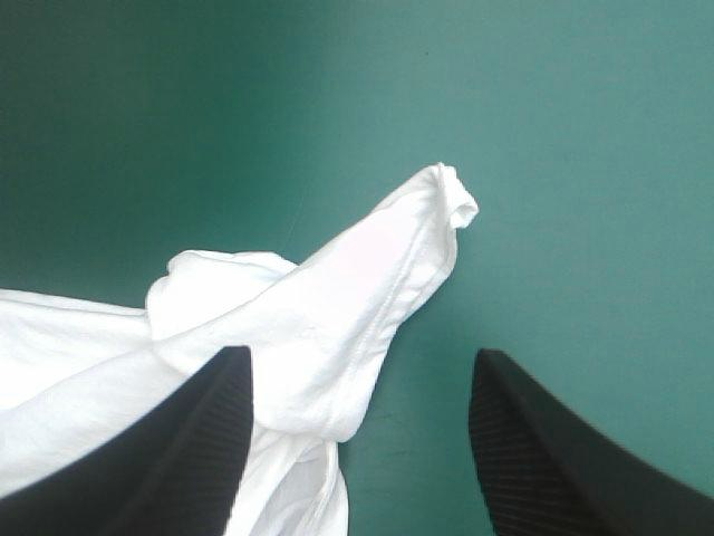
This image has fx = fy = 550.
(1) Which of pixel (172, 27) and the T-shirt located at (335, 302) is at the greater distance from the camera?
Solution: pixel (172, 27)
(2) What's the depth to pixel (668, 170) in centimeters? Just the number.
Solution: 32
